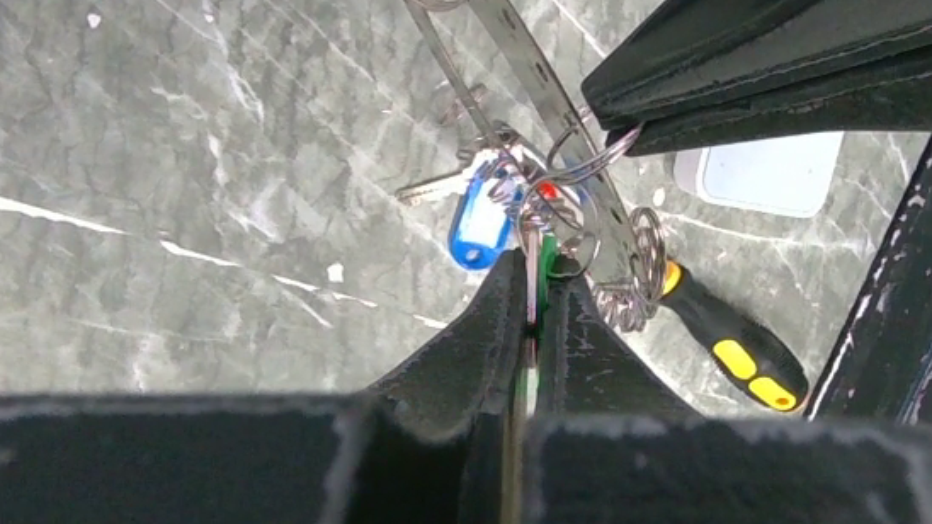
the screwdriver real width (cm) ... 2.6
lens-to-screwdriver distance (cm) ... 33.8
